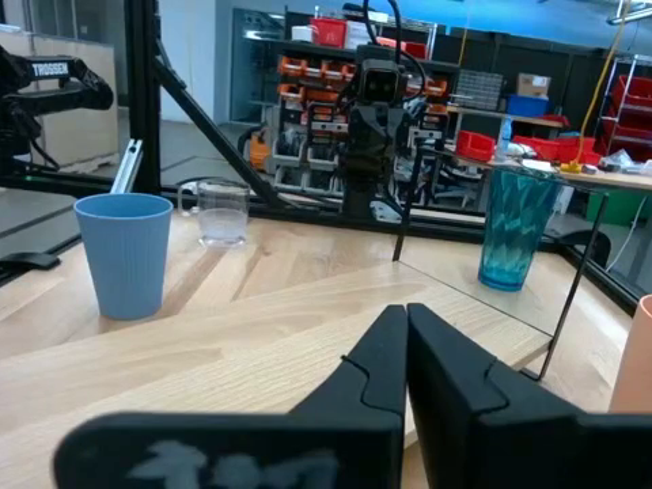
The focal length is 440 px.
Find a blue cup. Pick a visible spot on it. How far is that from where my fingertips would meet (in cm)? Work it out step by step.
Where the fingertips would meet: at (403, 322), depth ~ 10.9 cm
Blue cup: at (124, 219), depth ~ 37.0 cm
Ahead = object depth - fingertip depth = 37.0 - 10.9 = 26.1 cm
Right of the fingertips ~ -21.0 cm
Down from the fingertips ~ -4.2 cm
Total distance = sqrt(ahead**2 + right**2 + down**2) = sqrt(26.1**2 + (-21.0)**2 + (-4.2)**2) = 33.8 cm
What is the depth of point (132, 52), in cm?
65.7
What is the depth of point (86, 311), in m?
0.42
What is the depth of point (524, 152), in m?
2.40
